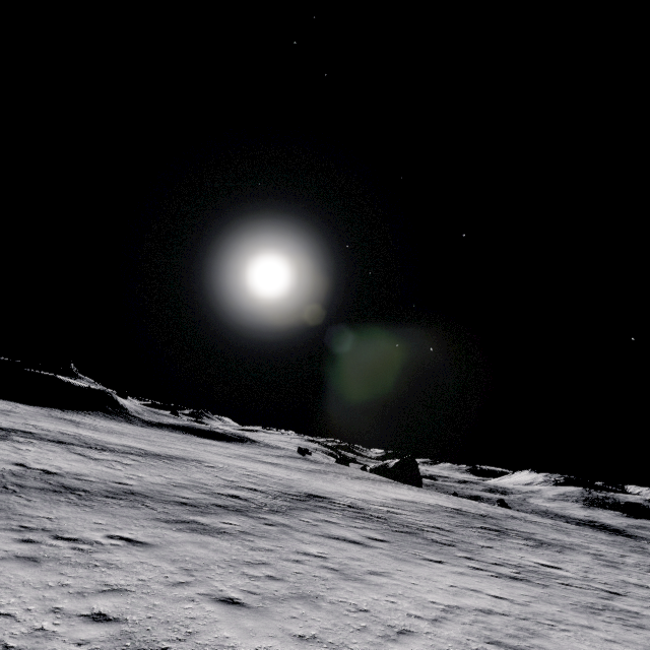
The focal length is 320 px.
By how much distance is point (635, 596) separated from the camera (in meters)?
14.1

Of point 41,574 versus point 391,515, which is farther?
point 391,515

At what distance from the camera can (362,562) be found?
437 inches

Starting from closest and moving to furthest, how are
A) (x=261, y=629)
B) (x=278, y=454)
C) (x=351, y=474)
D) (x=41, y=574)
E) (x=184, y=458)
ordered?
(x=261, y=629) → (x=41, y=574) → (x=184, y=458) → (x=351, y=474) → (x=278, y=454)

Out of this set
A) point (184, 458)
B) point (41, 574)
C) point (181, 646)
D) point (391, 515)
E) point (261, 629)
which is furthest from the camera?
point (184, 458)

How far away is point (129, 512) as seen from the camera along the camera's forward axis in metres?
11.5

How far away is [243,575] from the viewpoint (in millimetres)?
8039

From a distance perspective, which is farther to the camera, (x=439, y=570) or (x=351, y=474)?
(x=351, y=474)

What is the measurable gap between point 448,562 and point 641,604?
764cm

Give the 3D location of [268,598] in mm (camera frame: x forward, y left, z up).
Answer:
(7059, 1224, -5945)

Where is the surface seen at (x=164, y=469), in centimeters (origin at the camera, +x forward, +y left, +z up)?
(2166, 1073, -964)

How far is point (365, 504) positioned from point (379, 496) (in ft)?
26.0

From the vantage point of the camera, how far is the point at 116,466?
19344mm

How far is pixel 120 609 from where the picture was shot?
557 centimetres

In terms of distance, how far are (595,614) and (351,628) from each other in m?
9.74

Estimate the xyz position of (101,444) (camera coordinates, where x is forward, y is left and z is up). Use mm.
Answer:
(27422, 18895, -10069)

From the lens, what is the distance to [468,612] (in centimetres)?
850

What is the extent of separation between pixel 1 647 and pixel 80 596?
5.44 ft

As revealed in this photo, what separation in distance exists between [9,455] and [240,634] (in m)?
18.3

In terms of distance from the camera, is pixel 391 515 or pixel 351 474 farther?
pixel 351 474

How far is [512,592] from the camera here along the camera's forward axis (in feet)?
36.5

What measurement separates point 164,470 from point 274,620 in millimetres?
18280

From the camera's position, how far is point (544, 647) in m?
7.36
